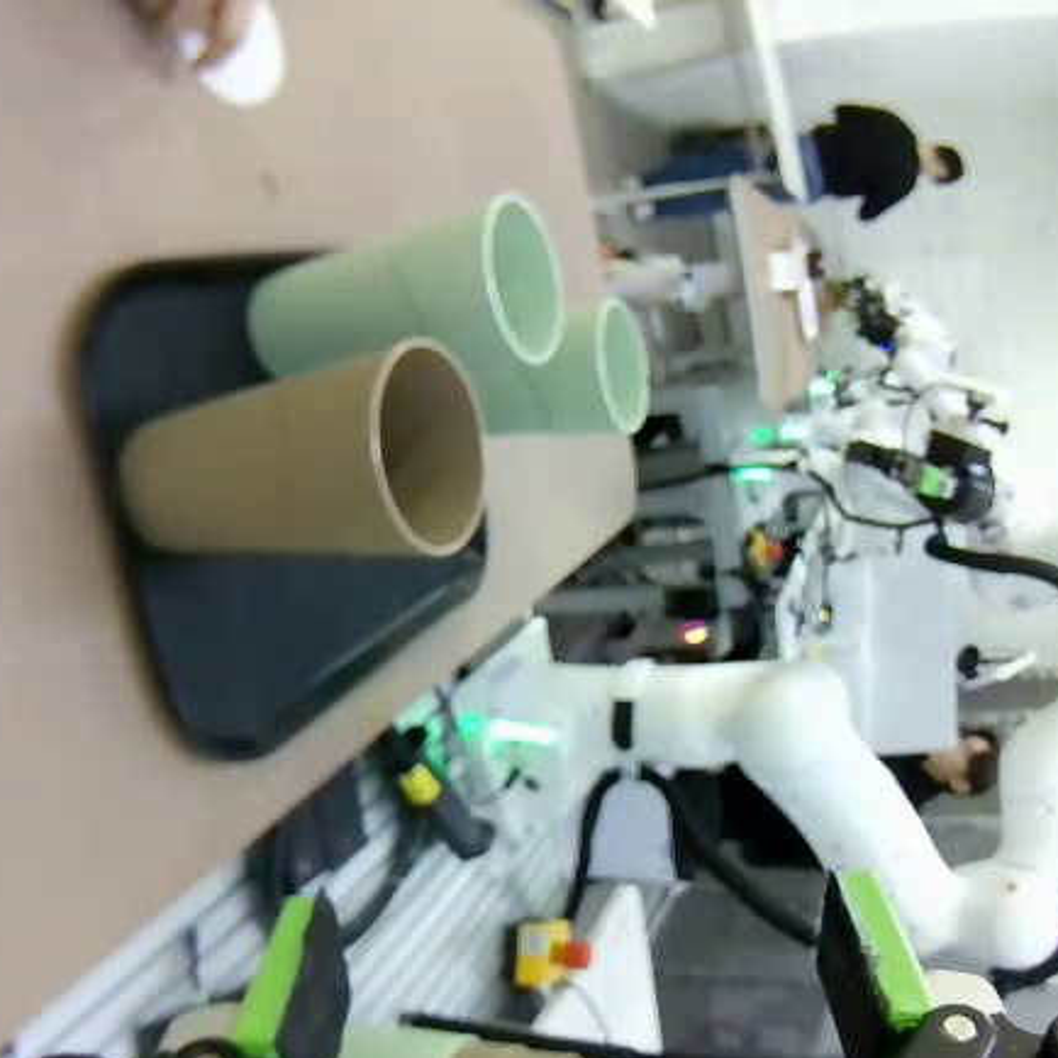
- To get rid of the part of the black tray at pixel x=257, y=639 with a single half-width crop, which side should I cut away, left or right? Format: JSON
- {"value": "left"}
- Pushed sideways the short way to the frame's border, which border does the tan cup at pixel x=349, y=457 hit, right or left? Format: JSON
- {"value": "left"}
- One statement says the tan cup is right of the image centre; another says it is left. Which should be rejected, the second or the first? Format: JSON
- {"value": "the first"}
